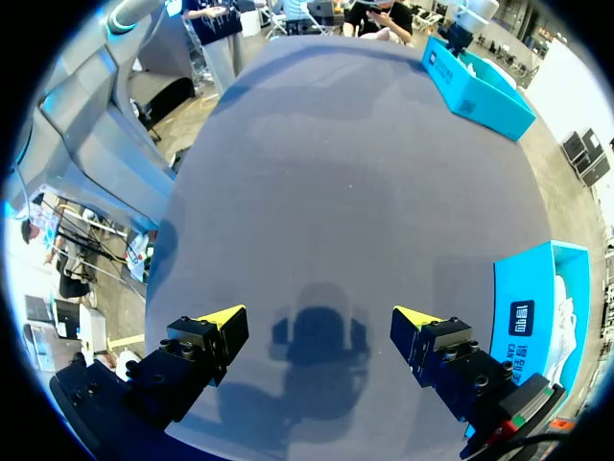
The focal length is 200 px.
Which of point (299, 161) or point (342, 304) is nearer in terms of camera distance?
point (342, 304)

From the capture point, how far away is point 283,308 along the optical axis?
0.264m

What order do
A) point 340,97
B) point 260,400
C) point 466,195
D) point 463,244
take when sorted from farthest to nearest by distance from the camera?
1. point 340,97
2. point 466,195
3. point 463,244
4. point 260,400

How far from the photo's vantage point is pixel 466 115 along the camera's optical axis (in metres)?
0.374

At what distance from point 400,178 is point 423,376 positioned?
1.044ft

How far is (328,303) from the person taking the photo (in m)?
0.265

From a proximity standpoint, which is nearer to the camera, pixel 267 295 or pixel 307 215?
pixel 267 295

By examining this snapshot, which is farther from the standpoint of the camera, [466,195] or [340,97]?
[340,97]

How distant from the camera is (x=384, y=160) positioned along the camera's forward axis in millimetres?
333

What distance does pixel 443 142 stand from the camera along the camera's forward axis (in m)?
0.351

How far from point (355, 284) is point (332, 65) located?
0.620 meters

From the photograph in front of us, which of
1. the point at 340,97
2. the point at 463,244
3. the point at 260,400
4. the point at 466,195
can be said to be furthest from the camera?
the point at 340,97

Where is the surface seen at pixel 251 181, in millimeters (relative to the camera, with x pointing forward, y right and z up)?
(327, -119, 96)

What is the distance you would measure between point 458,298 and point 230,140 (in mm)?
518

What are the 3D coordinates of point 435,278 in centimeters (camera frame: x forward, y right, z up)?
(26.9, 17.6, -6.4)

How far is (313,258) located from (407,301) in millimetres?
150

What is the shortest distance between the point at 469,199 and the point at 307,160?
0.318 m

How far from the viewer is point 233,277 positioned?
27.8 cm

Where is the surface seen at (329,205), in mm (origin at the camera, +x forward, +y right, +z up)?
(309, 14, 48)

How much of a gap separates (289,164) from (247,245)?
0.155 m

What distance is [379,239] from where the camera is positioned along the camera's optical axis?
0.290 meters

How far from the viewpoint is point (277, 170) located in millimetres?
332

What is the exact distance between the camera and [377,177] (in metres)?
0.323
